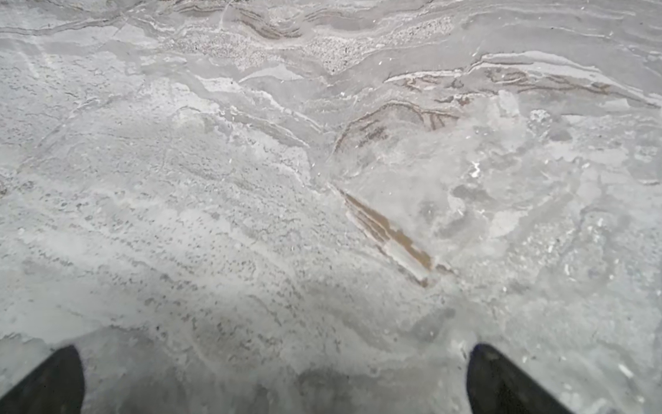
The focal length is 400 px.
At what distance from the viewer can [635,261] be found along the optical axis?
0.569 feet

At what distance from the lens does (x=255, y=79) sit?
0.230m

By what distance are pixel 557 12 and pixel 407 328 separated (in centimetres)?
21.5

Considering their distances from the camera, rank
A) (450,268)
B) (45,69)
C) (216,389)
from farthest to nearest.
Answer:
(45,69) → (450,268) → (216,389)

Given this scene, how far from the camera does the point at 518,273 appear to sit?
17.1 cm

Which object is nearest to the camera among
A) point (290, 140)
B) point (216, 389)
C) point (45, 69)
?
point (216, 389)

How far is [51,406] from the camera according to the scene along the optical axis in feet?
0.267

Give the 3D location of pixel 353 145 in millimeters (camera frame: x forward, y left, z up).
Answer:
(203, -10, 30)

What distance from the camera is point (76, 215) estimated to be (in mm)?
183

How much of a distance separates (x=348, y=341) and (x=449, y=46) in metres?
0.174

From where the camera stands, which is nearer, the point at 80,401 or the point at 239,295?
the point at 80,401

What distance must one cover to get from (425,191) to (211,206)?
0.328 feet

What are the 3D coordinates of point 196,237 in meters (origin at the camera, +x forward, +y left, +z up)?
(0.177, 0.062, -0.013)

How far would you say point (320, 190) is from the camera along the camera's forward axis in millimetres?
190

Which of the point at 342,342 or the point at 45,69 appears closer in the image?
the point at 342,342

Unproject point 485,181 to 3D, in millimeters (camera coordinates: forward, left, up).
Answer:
(192, -69, 12)

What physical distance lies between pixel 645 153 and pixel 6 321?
291 millimetres

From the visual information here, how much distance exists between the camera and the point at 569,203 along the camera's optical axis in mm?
187

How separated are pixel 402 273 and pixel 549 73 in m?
0.142

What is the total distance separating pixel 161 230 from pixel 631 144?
0.729ft

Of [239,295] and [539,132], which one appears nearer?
[239,295]

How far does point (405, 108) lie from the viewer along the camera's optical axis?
215 mm

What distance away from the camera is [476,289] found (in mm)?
167
